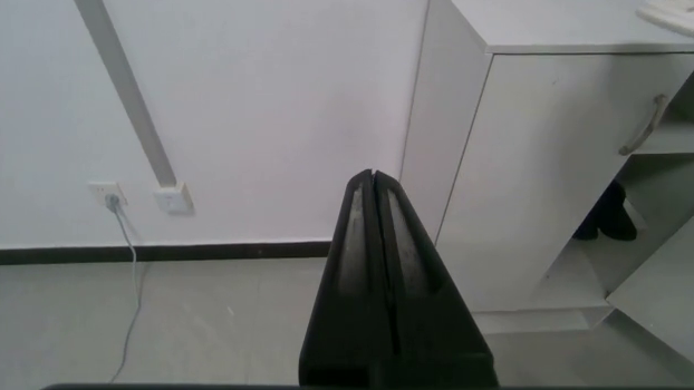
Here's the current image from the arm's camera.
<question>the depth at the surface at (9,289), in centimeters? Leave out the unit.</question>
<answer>107.0</answer>
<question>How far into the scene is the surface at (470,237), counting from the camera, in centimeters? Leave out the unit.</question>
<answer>66.2</answer>
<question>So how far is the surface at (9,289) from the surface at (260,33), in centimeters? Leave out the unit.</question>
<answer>109.4</answer>
